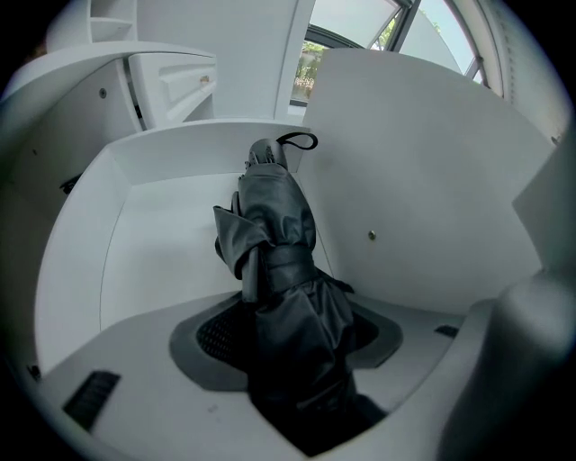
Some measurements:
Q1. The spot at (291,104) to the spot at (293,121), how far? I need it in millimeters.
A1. 271

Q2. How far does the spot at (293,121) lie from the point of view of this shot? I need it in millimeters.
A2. 884

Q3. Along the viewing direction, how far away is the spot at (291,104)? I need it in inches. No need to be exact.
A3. 37

